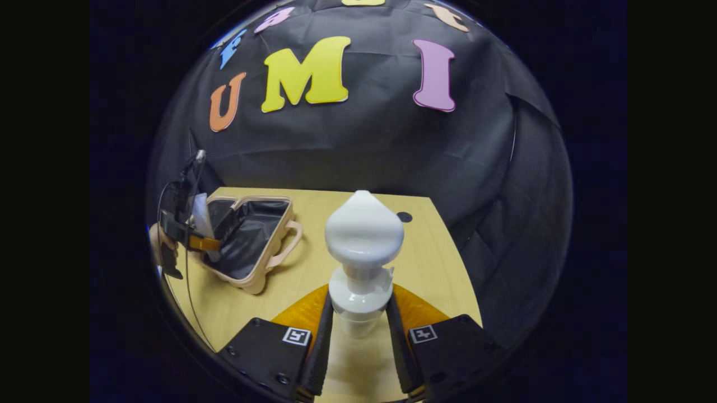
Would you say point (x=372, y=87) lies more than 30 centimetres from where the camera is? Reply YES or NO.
YES
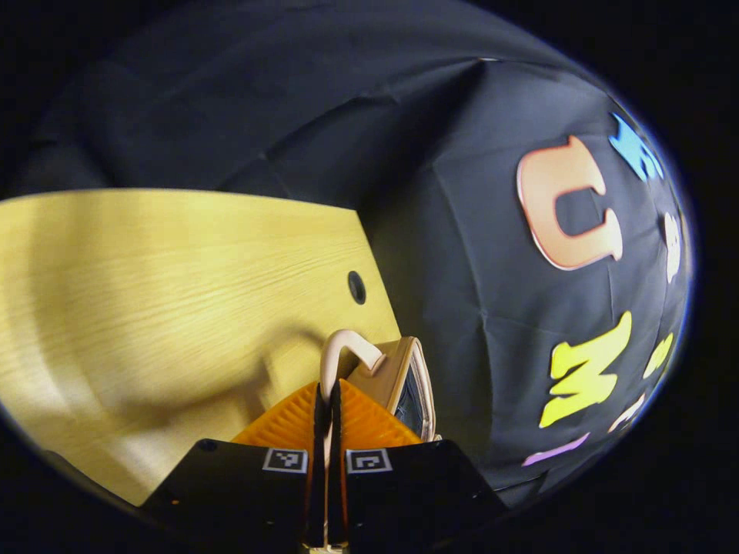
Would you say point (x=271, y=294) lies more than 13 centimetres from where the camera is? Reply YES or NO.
YES
